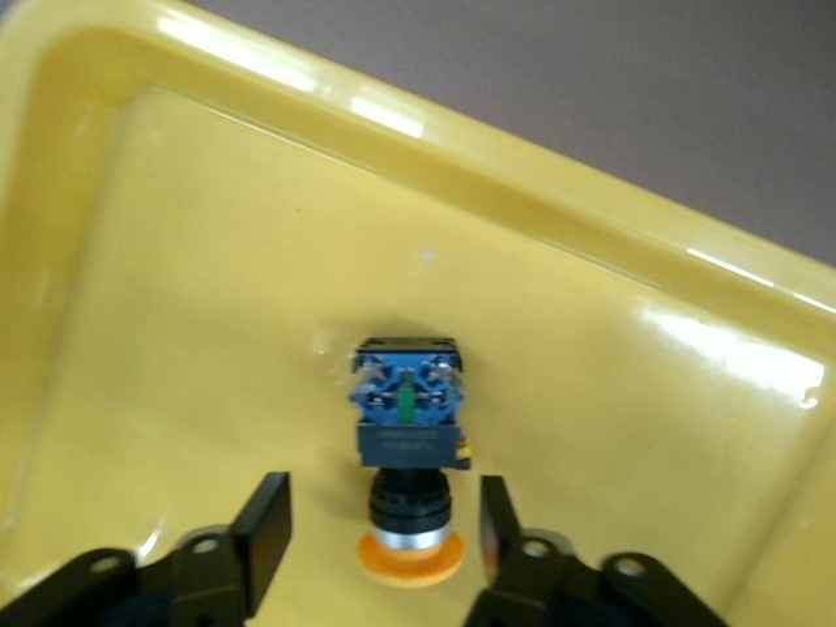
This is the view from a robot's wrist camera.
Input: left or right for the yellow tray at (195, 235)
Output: left
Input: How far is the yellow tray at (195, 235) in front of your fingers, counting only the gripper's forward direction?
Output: about 33 millimetres
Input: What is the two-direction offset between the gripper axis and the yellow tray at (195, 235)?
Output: left: 72 millimetres and up: 86 millimetres
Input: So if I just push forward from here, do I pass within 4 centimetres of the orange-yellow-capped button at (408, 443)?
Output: yes
